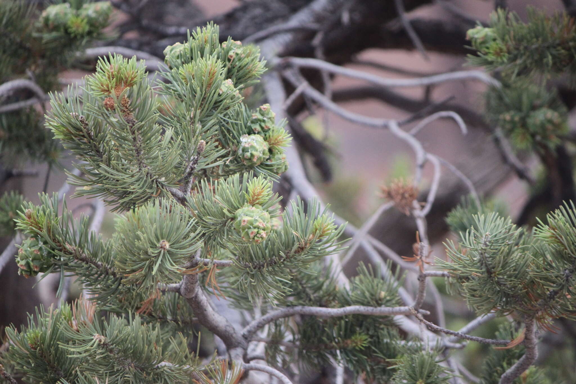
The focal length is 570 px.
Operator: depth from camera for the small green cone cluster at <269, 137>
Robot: Close to 611 mm.
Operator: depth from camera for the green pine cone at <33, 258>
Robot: Close to 547 mm.
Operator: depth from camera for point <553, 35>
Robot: Close to 856 mm.
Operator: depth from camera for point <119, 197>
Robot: Close to 572 mm.
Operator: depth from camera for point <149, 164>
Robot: Close to 555 mm.
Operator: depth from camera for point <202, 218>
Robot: Close to 556 mm.
